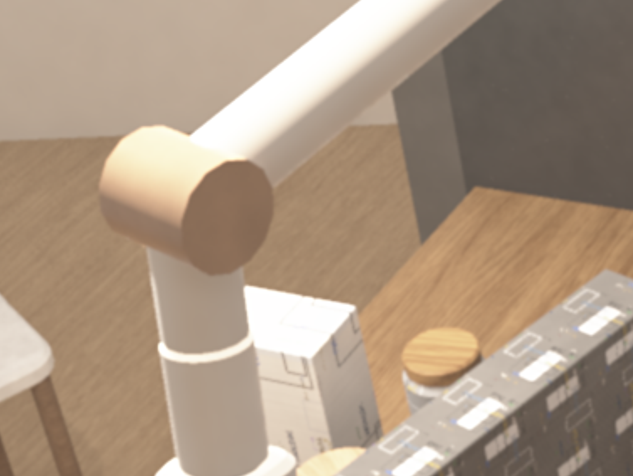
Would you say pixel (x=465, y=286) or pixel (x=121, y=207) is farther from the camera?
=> pixel (x=465, y=286)
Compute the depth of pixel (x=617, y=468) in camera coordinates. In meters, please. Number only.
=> 1.41
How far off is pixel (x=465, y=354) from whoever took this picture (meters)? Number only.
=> 1.48
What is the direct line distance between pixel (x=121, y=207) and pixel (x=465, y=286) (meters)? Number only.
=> 0.90
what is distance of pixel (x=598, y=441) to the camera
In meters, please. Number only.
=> 1.38
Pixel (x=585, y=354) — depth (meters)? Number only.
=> 1.35
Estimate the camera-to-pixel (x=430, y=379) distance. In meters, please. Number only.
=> 1.47
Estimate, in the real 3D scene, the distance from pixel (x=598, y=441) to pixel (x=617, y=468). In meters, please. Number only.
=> 0.04
